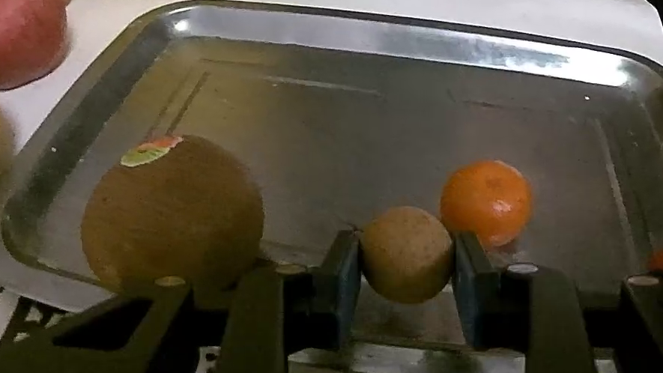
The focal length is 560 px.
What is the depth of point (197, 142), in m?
0.166
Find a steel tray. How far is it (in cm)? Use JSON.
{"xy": [401, 41], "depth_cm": 29.9}
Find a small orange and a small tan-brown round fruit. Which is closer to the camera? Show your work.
Small orange: pixel (485, 203), depth: about 18.8 cm
Small tan-brown round fruit: pixel (407, 254), depth: about 14.1 cm
Comparison: 14.1 < 18.8
Answer: small tan-brown round fruit
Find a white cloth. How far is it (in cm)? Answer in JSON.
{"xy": [548, 1], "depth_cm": 42.1}
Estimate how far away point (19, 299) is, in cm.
15.1
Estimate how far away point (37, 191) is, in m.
0.185
